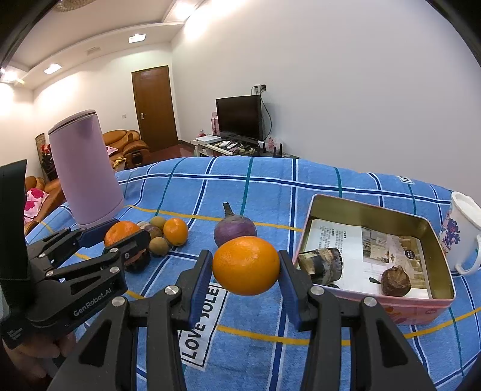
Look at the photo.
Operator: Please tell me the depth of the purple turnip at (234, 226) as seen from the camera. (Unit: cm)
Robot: 21.1 cm, roughly.
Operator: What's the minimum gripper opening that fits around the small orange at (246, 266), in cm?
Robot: The small orange at (246, 266): about 3.8 cm.
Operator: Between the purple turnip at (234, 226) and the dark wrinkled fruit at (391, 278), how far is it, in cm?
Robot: Approximately 19.2 cm.
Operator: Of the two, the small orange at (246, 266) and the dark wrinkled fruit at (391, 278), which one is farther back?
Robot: The dark wrinkled fruit is the more distant one.
